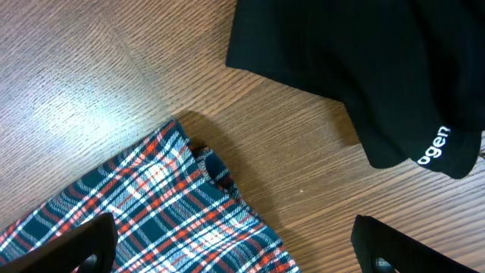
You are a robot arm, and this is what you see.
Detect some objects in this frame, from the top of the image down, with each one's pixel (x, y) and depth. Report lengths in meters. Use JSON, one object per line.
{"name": "black cloth", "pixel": [408, 76], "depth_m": 0.121}
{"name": "plaid cloth", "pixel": [174, 207], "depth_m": 0.200}

